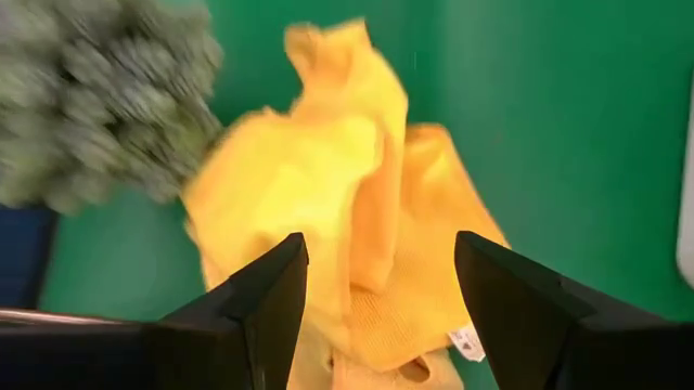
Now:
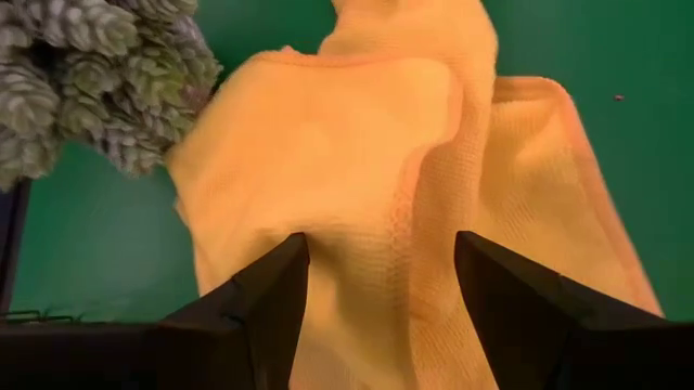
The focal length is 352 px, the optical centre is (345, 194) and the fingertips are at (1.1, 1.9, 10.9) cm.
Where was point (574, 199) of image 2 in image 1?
[460, 206]
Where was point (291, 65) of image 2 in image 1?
[271, 125]
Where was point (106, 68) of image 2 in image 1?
[152, 131]
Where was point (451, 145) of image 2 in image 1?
[378, 174]
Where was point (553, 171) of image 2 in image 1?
[445, 188]
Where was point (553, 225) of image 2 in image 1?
[450, 224]
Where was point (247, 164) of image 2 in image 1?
[240, 190]
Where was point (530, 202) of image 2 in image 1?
[433, 209]
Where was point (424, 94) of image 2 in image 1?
[357, 138]
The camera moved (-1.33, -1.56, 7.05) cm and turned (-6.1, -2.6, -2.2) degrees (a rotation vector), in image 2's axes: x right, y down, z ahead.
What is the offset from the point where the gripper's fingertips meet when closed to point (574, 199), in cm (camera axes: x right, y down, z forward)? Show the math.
In image 1: (460, 206)
Lens distortion: small
Without the rotation = (460, 206) rotated by (6.1, 2.6, 2.2) degrees = (478, 173)
Disparity in x = 478 − 574 = -96 px
Pixels from centre = 478 − 345 = 133 px
Depth = (focal length × move right − pixels from centre × move ahead) / disparity = (352 × (-1.33) − 133 × 7.05) / (-96) = (-468.16 − 937.65) / (-96) = -1405.81 / (-96) = 14.6 cm
Right of the camera = (x − centre x) × depth / focal length = (574 − 345) × 14.6 / 352 = 9.5 cm
Down from the camera = (y − centre y) × depth / focal length = (199 − 194) × 14.6 / 352 = 0.2 cm
From the fingertips = (right, down, depth) − fingertips = (9.5, 0.2, 14.6) − (1.1, 1.9, 10.9) = (8.4, -1.7, 3.7) cm
Between the fingers? no
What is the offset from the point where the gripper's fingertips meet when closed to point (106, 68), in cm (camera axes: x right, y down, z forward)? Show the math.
In image 1: (152, 131)
Lens distortion: small
Without the rotation = (152, 131) rotated by (6.1, 2.6, 2.2) degrees = (171, 86)
Disparity in x = 171 − 106 = 65 px
Pixels from centre = 171 − 345 = -174 px
Depth = (focal length × move right − pixels from centre × move ahead) / disparity = (352 × (-1.33) − (-174) × 7.05) / 65 = (-468.16 − (-1226.7)) / 65 = 758.54 / 65 = 11.7 cm
Right of the camera ≈ -8.1 cm
Down from the camera ≈ -4.2 cm
From the fingertips = (right, down, depth) − fingertips = (-8.1, -4.2, 11.7) − (1.1, 1.9, 10.9) = (-9.2, -6.1, 0.8) cm
Between the fingers? no
